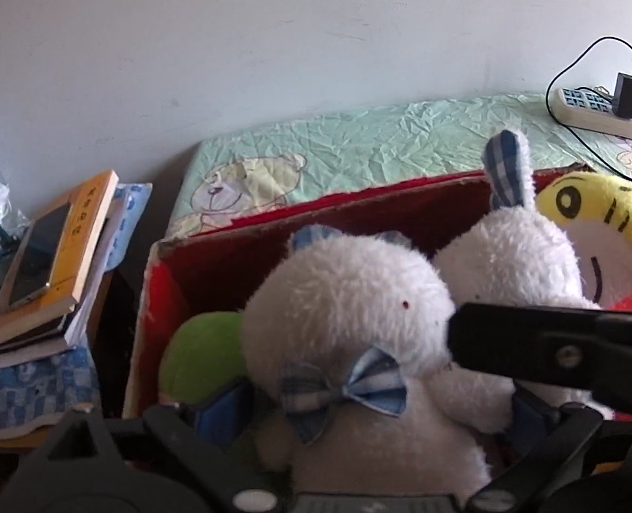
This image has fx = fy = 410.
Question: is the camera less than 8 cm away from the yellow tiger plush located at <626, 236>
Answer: Nope.

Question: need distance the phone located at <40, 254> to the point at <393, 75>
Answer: 56 cm.

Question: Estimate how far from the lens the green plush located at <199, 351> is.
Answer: 16 cm.

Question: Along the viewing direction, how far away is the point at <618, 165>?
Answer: 43 cm.

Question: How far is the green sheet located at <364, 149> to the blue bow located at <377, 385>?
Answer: 46 cm.

